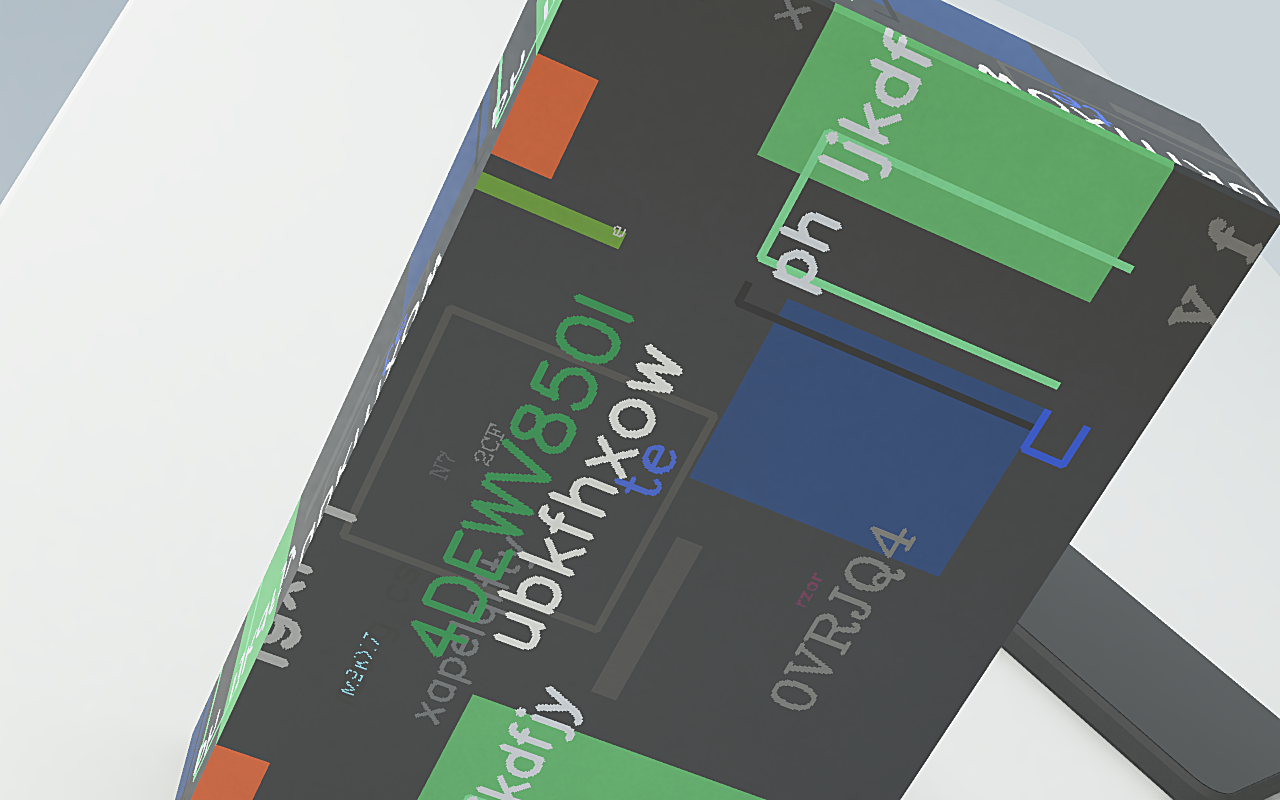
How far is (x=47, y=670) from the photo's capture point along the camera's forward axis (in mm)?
335

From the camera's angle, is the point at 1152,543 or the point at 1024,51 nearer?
the point at 1024,51

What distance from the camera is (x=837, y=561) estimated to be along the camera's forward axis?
0.283m

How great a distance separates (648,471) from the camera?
0.275m

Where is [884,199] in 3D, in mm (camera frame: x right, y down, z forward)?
(32, -26, 258)

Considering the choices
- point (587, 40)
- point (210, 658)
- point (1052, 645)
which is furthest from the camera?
point (1052, 645)

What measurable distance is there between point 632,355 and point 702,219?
2.2 centimetres

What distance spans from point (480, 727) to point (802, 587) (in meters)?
0.053

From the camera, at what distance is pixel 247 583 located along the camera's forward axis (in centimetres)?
38.4

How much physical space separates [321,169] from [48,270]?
137 millimetres

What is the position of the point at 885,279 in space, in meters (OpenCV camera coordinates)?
(0.033, -0.016, 0.263)

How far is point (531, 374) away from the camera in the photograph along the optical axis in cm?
26.8

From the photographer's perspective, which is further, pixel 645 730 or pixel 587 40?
pixel 645 730

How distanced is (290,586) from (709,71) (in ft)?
0.314

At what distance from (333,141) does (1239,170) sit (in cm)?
37.5

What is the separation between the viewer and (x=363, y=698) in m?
0.291

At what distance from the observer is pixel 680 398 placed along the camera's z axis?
0.886ft

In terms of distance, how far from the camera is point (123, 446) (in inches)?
15.95

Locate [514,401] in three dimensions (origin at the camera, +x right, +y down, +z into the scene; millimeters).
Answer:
(-17, 0, 269)

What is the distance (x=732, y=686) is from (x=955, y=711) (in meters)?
0.034

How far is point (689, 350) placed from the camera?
0.876ft

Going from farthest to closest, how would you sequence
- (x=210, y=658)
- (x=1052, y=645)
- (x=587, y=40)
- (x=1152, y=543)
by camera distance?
1. (x=1152, y=543)
2. (x=1052, y=645)
3. (x=210, y=658)
4. (x=587, y=40)
